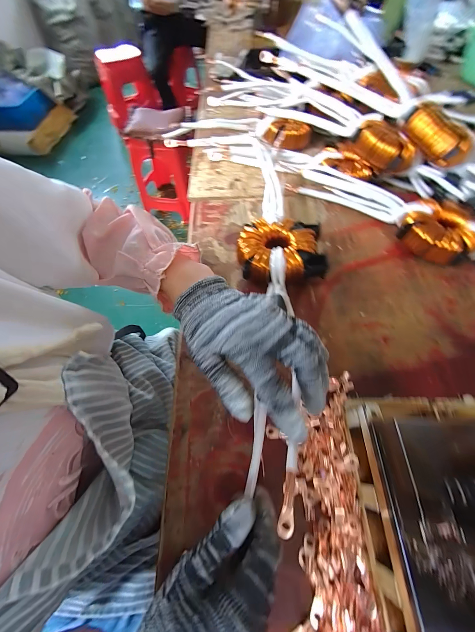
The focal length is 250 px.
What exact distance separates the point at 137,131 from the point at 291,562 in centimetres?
157.3

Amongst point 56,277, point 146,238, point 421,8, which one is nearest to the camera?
point 56,277

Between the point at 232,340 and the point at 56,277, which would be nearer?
the point at 232,340

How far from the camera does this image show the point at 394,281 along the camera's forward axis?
394mm

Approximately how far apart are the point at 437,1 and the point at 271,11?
602 mm

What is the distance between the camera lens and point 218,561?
0.584 feet

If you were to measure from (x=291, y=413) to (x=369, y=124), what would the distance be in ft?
1.742

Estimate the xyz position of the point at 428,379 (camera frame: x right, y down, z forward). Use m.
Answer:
(0.244, 0.080, 0.322)

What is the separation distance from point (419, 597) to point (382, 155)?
55.1cm

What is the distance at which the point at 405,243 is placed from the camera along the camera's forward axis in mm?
415

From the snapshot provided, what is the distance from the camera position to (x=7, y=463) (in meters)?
0.150

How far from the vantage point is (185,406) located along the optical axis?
0.305m

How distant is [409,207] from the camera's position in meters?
0.414

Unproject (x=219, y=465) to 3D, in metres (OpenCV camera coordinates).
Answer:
(-0.020, 0.160, 0.277)

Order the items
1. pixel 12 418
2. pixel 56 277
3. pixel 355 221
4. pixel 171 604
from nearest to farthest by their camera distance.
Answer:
pixel 12 418 < pixel 171 604 < pixel 56 277 < pixel 355 221

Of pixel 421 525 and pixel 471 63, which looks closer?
pixel 421 525

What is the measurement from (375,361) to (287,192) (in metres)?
0.371

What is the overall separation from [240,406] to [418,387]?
0.861ft

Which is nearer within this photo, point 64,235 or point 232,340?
point 232,340

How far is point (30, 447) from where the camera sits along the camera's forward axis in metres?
0.159

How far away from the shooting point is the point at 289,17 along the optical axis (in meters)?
0.958

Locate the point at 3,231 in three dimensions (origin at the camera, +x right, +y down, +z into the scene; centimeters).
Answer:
(-15.9, -5.8, 16.5)

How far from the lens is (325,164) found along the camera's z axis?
18.39 inches
